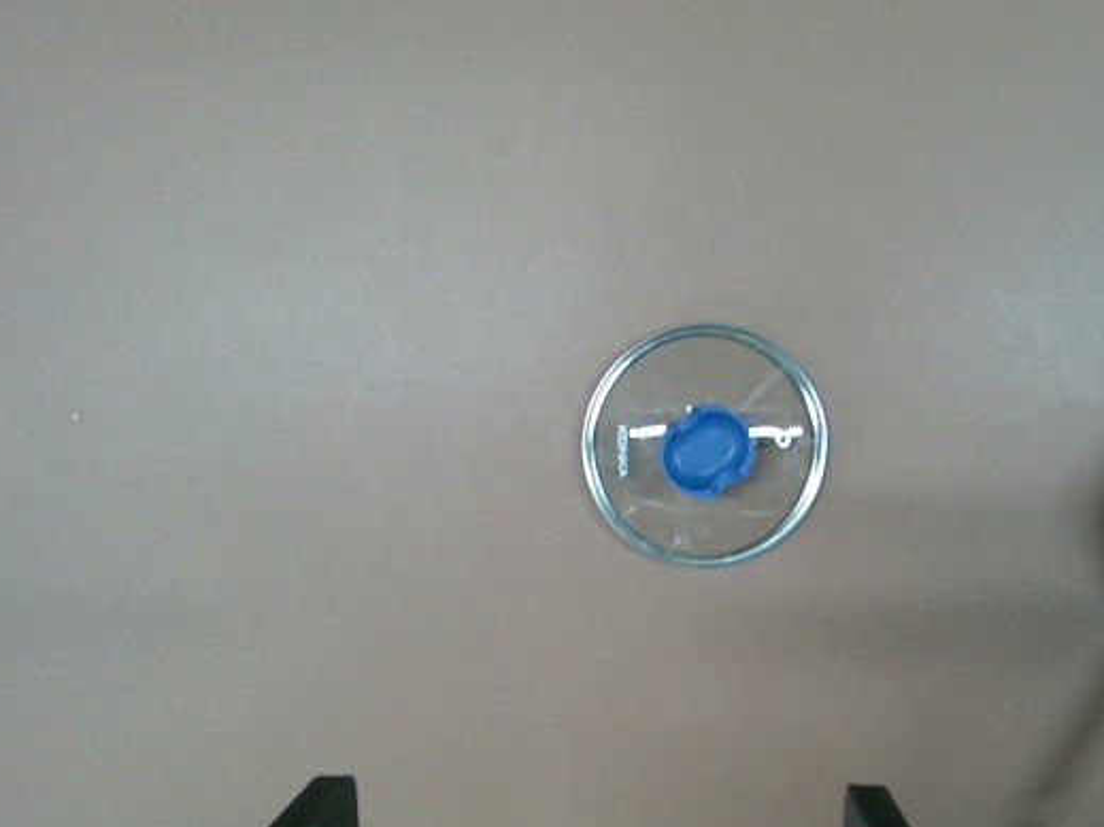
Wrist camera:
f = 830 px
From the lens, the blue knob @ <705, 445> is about 21.3 inches away.
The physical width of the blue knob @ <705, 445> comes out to 2.5 inches.
